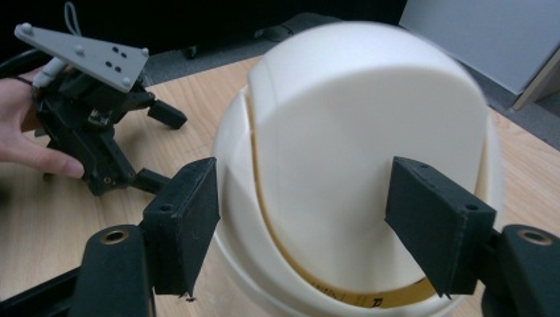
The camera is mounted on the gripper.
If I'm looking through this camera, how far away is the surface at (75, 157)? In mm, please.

238

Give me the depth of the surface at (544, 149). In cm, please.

34

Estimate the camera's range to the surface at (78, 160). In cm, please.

24

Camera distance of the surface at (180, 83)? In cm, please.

42

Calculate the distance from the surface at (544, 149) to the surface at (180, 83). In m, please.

0.48

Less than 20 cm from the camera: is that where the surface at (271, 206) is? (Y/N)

Y

